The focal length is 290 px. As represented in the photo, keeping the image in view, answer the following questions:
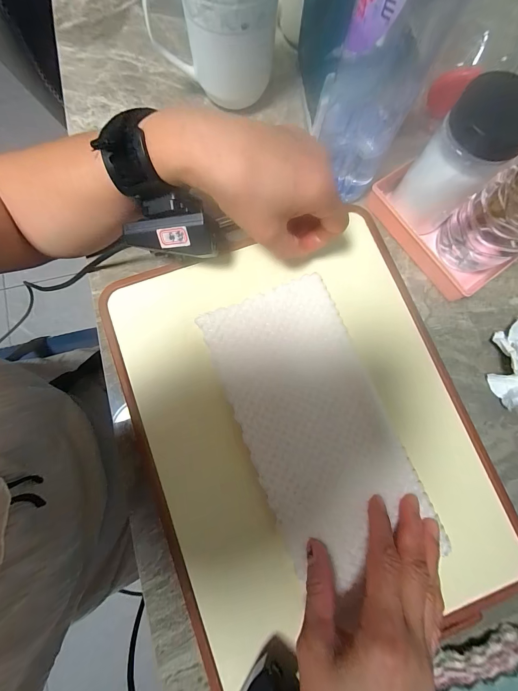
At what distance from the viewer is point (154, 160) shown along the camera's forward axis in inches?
7.13

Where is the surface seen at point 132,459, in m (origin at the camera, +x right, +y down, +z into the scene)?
(-0.110, 0.100, 0.250)

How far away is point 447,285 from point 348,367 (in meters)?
0.141

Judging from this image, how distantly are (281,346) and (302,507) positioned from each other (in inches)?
4.99

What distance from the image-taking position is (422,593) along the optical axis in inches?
7.24

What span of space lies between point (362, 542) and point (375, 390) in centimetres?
11.6

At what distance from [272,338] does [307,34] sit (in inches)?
11.77

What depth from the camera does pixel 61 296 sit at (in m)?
0.989

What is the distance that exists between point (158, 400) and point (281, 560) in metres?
0.156

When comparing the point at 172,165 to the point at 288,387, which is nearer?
the point at 172,165

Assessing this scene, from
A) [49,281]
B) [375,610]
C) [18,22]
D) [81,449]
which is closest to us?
[375,610]

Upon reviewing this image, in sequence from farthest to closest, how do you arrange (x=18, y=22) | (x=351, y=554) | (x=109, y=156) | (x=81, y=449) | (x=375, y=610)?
1. (x=18, y=22)
2. (x=81, y=449)
3. (x=351, y=554)
4. (x=109, y=156)
5. (x=375, y=610)

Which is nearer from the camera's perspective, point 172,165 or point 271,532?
point 172,165

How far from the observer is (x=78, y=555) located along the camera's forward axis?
0.889 feet

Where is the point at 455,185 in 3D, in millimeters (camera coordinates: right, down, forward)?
(167, -136, 244)

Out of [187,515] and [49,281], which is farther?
[49,281]

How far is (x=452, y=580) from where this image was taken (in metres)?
0.215

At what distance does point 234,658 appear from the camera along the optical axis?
0.209 m

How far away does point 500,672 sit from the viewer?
20.5 centimetres

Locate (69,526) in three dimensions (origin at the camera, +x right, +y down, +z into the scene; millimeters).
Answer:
(-181, 173, 275)

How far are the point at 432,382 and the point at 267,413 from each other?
0.471 feet

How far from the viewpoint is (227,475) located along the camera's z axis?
0.227m

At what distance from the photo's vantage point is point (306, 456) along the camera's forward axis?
22.7 cm
